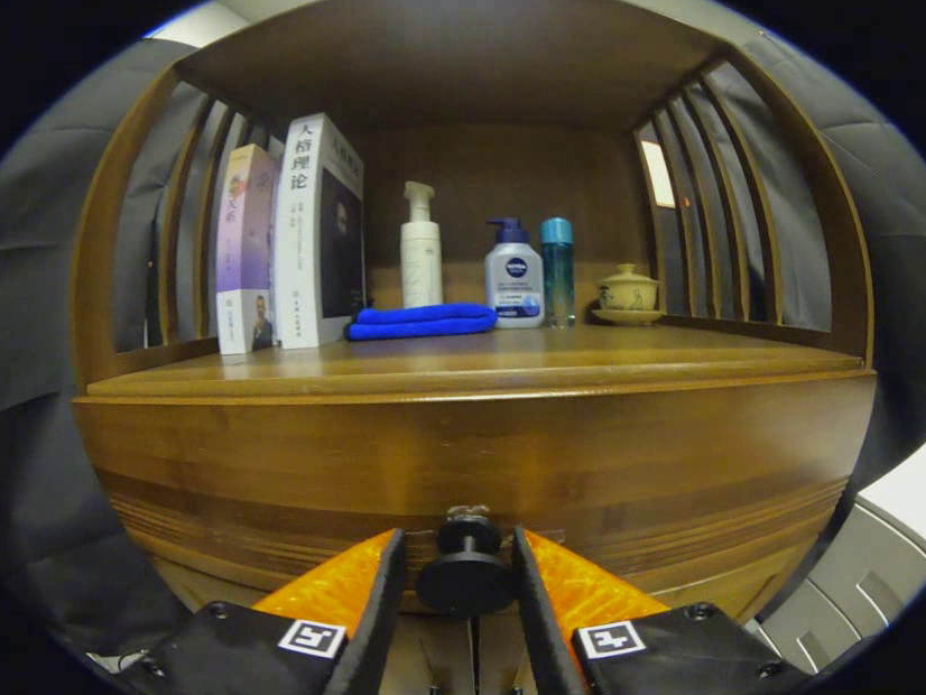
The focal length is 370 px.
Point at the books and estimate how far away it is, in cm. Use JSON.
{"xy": [290, 235], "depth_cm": 25.0}
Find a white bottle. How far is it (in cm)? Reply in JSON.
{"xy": [420, 247], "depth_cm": 34.8}
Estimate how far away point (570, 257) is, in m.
0.358
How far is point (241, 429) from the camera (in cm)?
14.4
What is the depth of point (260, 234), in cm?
26.7
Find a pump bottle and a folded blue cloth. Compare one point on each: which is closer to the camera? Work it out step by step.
Pump bottle: at (515, 275), depth: about 35.0 cm
Folded blue cloth: at (422, 321), depth: about 31.2 cm
Depths: 31.2 < 35.0
Answer: folded blue cloth
